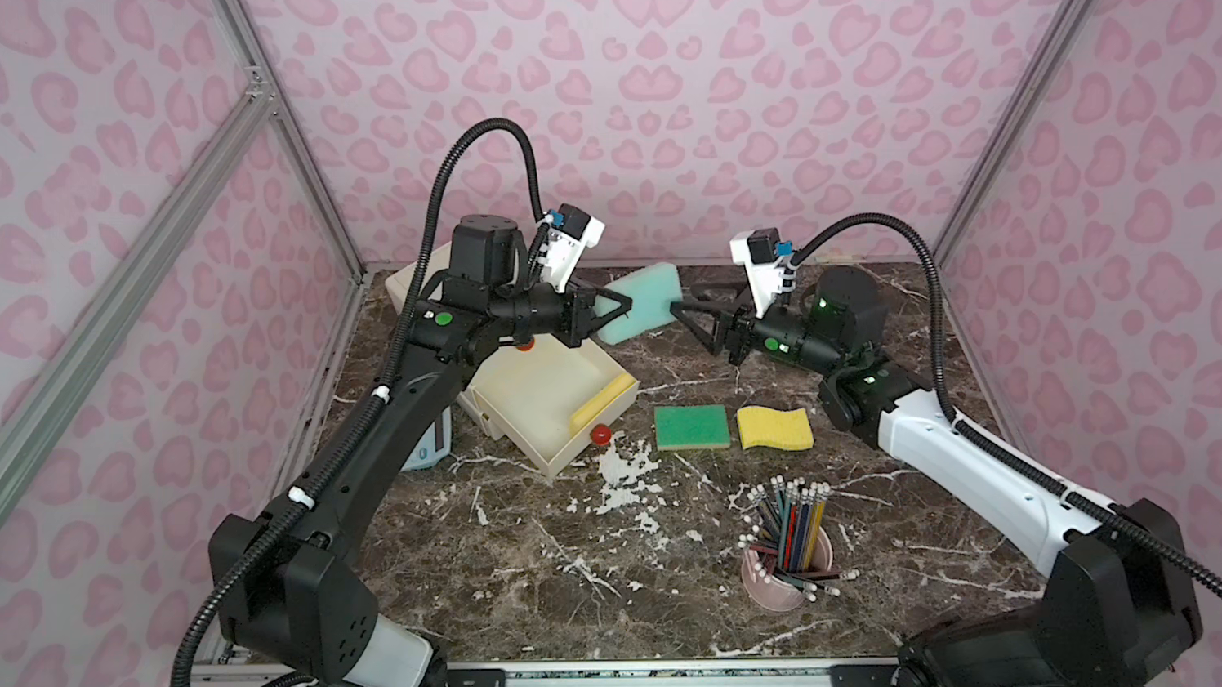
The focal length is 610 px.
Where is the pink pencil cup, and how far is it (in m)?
(767, 594), 0.825 m
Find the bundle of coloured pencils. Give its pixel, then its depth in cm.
(782, 520), 77.7 cm
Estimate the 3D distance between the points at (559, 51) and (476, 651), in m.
0.86
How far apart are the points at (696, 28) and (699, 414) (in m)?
0.60
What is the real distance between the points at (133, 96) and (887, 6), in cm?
100.7
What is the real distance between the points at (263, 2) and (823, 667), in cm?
119.2
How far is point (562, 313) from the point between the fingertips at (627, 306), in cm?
10.3
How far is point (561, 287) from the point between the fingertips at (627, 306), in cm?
10.8
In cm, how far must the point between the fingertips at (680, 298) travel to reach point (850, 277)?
20.4
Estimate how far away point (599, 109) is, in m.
1.03
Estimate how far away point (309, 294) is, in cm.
113.1
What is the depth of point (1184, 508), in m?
0.76
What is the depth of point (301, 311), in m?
1.10
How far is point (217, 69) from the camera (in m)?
0.87
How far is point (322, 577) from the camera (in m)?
0.40
